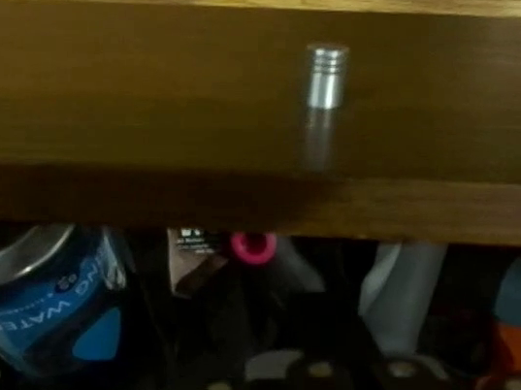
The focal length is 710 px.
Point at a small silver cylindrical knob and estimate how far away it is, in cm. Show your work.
Pixel: (329, 55)
Edges: (328, 44), (328, 109)
Size in the image = 109 - 44 = 65 px
Real size ≈ 1.9 cm
Distance = focal length · real size / size in the image = 710 · 1.9 / 65 = 20.8 cm
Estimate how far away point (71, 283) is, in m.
0.257
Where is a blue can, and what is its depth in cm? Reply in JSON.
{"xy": [31, 278], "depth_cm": 24.3}
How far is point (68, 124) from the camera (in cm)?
18.9
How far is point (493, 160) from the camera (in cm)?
17.4
